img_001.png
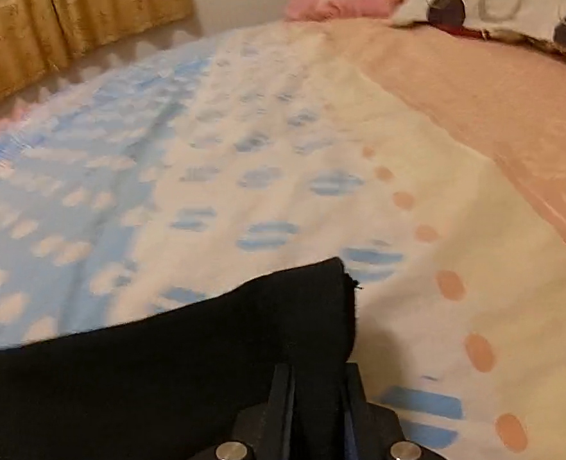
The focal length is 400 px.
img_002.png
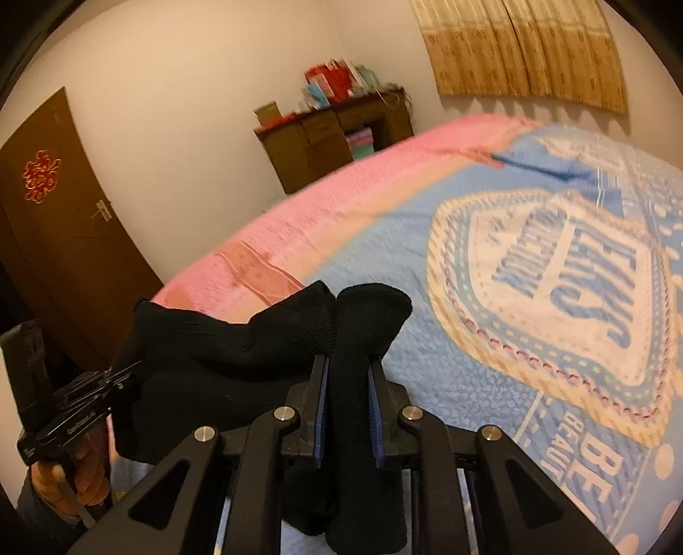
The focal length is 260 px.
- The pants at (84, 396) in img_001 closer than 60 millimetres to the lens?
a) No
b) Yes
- a) No
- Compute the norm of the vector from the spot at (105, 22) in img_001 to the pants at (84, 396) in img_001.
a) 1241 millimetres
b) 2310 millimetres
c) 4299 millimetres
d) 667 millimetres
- b) 2310 millimetres
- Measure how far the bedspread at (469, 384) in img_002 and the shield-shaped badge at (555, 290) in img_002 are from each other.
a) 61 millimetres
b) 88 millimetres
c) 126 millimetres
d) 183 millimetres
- c) 126 millimetres
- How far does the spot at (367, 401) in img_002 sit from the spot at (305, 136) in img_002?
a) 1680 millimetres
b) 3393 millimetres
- a) 1680 millimetres
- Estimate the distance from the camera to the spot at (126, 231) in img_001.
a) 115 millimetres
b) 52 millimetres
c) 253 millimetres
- c) 253 millimetres
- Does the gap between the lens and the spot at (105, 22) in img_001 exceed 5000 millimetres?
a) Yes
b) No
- b) No
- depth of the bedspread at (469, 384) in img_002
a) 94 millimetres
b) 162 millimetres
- b) 162 millimetres
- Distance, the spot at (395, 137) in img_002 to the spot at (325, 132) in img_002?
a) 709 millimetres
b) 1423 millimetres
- a) 709 millimetres
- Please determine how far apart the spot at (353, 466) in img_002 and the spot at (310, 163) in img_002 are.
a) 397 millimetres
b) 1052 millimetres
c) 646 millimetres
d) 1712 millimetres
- d) 1712 millimetres
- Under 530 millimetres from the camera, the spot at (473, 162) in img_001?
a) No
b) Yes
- b) Yes
